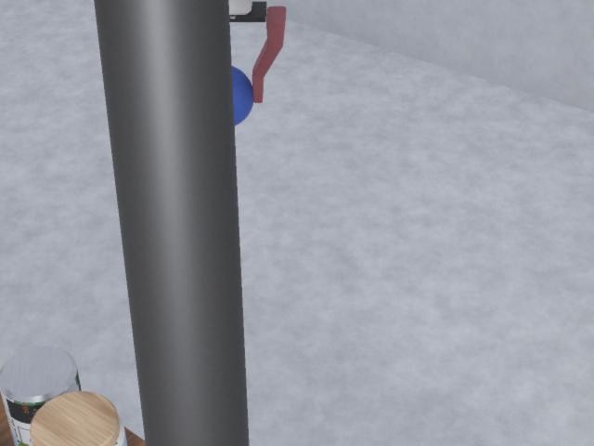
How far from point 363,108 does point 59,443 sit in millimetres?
2446

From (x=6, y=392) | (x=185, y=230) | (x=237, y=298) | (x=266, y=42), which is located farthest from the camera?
(x=6, y=392)

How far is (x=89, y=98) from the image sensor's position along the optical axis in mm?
3287

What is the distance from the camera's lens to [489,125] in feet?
10.346

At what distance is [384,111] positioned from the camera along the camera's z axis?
3.222m

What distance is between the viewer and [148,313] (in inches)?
16.95

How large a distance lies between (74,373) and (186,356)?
22.91 inches

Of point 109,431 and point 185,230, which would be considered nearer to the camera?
point 185,230

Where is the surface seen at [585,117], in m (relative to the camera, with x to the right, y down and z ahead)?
(0.887, -0.324, 3.187)

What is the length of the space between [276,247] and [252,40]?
44.13 inches

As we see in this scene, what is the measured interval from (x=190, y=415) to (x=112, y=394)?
6.284ft

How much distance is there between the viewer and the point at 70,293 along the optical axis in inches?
101.30

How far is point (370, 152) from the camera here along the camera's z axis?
9.988ft

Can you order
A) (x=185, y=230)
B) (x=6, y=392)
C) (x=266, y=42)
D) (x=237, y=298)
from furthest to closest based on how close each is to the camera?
(x=6, y=392)
(x=266, y=42)
(x=237, y=298)
(x=185, y=230)

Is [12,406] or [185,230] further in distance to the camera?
[12,406]

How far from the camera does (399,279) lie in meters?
2.608

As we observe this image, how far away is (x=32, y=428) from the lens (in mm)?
900

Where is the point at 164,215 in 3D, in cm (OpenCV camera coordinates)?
(-5.1, -0.3, 40.1)

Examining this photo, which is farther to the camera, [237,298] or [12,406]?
[12,406]

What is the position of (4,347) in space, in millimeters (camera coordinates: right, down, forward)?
(-686, 292, 2426)

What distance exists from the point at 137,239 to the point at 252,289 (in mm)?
2174

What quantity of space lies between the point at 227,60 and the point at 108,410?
1.944 feet

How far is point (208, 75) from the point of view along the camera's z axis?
378 millimetres
